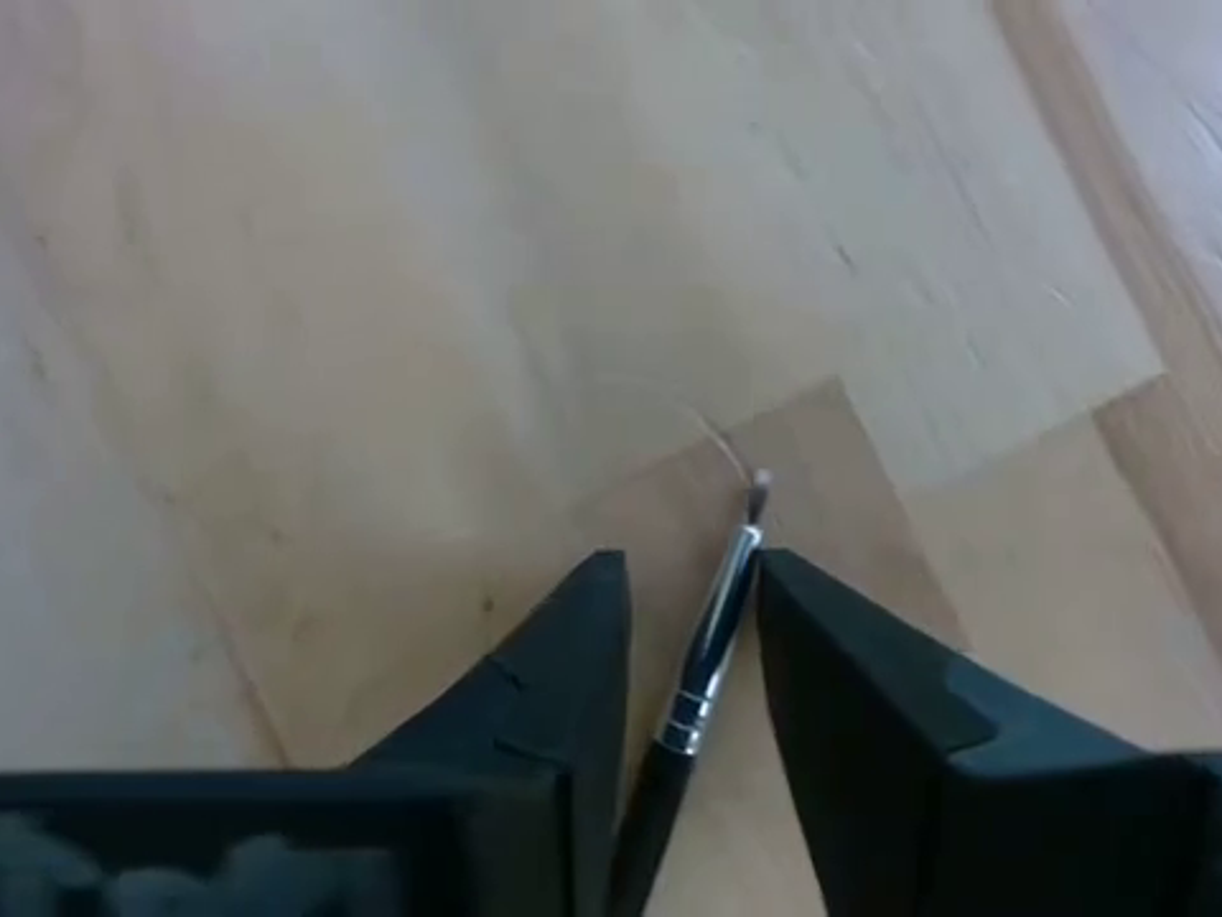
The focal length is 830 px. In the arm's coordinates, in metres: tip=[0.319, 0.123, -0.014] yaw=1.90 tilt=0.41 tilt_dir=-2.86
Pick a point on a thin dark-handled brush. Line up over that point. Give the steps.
Thin dark-handled brush: pixel (711, 625)
Where the gripper would land: (706, 590)
Offset right in the picture ~ 0.000 m
Offset up in the picture ~ -0.004 m
Picture right, in the arm's axes = (cos(yaw), sin(yaw)) = (cos(1.90), sin(1.90)) = (-0.323, 0.946)
Picture up, in the arm's axes = (-sin(yaw), cos(yaw)) = (-0.946, -0.323)
Move = offset right * picture right + offset up * picture up = 0.000 * (-0.323, 0.946) + (-0.004) * (-0.946, -0.323) = (0.004, 0.001) m
Goal = tip + move = (0.319, 0.123) + (0.004, 0.001) = (0.323, 0.124) m
Distance to move = sqrt(0.004**2 + 0.001**2) = 0.004 m
Lined up before moving (within 0.02 m)? 0.004 < 0.02, so yes
